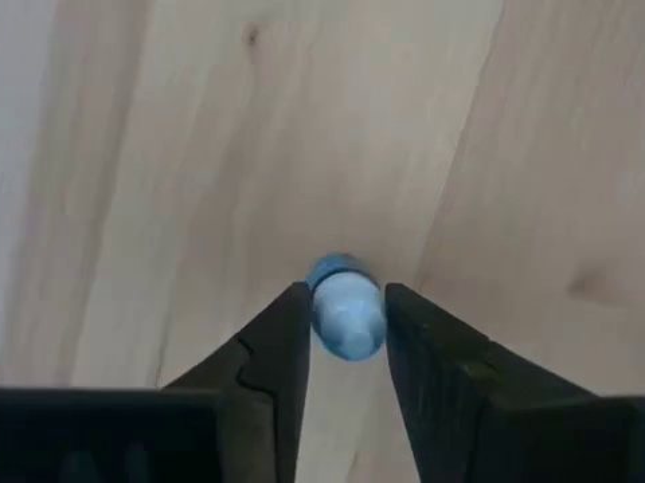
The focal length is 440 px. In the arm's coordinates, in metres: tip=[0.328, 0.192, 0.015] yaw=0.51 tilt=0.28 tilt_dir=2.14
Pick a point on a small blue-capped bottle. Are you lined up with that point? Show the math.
Small blue-capped bottle: pixel (344, 322)
Where the gripper would land: (348, 316)
Gap right in the image ≈ -0.002 m
Gap up in the image ≈ 0.002 m
Image right, in the arm's axes = (cos(yaw), sin(yaw)) = (cos(0.51), sin(0.51)) = (0.873, 0.488)
Image up, in the arm's axes = (-sin(yaw), cos(yaw)) = (-0.488, 0.873)
Move = gap right × image right + gap up × image up = -0.002 × (0.873, 0.488) + 0.002 × (-0.488, 0.873) = (-0.003, 0.001) m
Goal = tip + move = (0.328, 0.192) + (-0.003, 0.001) = (0.325, 0.193) m
Distance to move = √((-0.003)² + 0.001²) = 0.003 m
Lined up (within 0.02 m)? 0.003 < 0.02, so yes
